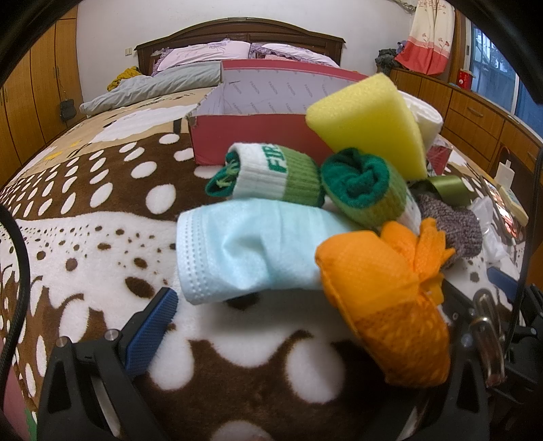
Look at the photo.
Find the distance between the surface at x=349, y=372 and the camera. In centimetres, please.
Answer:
The depth is 6.4 cm.
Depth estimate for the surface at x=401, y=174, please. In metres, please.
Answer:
0.103 m or so.
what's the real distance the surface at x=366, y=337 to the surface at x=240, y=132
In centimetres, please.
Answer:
It's about 15.6 cm.
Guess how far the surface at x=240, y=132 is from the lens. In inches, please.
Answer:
6.1 in or so.
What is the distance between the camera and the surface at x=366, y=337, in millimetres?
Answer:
Close to 54 mm.
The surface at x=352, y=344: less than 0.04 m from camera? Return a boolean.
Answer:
False
